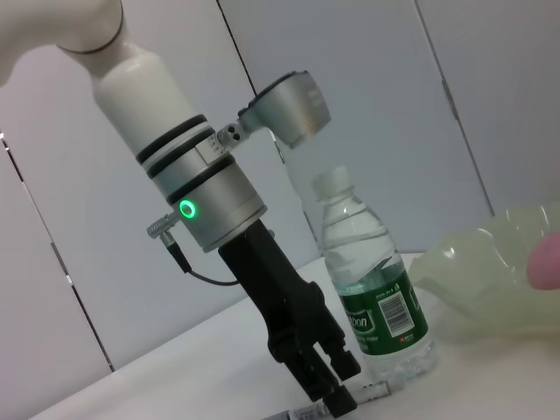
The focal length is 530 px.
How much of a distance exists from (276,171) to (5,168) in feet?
1.390

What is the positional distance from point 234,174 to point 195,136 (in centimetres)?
3.7

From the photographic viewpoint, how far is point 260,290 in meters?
0.373

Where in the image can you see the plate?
(490, 280)

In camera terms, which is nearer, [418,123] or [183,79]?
[418,123]

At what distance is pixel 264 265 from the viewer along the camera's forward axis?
367 millimetres

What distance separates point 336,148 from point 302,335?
0.479m

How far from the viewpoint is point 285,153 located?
3.075 feet

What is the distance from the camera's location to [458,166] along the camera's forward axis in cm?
62.7

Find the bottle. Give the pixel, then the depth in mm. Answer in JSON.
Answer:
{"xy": [372, 290], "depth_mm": 407}

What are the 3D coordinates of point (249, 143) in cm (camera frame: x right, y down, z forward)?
(-6.3, -11.8, 92.5)

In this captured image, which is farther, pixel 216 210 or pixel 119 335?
pixel 119 335

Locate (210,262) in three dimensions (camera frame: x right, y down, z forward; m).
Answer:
(-0.125, 0.084, 0.875)

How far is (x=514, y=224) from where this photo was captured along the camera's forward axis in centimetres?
54.7

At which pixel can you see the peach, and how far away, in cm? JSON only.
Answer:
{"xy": [547, 261], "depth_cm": 43.8}

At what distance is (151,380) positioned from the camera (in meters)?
0.679

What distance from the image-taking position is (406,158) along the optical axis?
0.692 m

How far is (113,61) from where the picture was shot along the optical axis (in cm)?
36.1

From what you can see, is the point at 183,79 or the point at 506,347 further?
the point at 183,79

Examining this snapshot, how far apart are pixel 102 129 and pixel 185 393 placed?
433 millimetres
